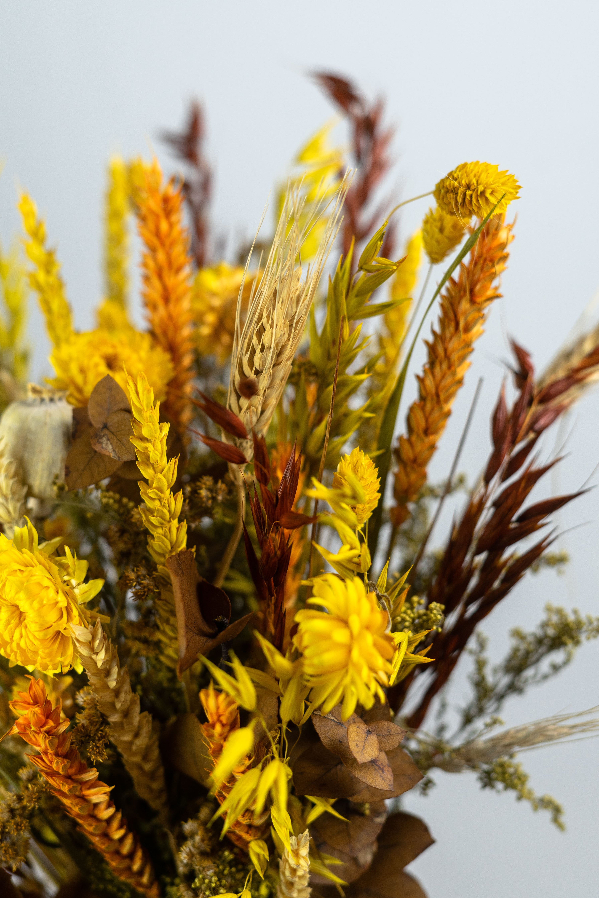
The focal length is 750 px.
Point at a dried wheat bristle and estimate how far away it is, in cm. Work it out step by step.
Pixel: (278, 313)
Endpoints: (240, 448), (347, 173)
Apparent span = √((347 − 240)² + (448 − 173)²) = 295 px
Real span ≈ 8.2 cm
Distance = focal length × real span / apparent span = 750 × 8.2 / 295 = 20.8 cm
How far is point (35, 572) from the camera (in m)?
0.203
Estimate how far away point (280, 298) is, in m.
0.204
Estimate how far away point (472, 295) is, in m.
0.232
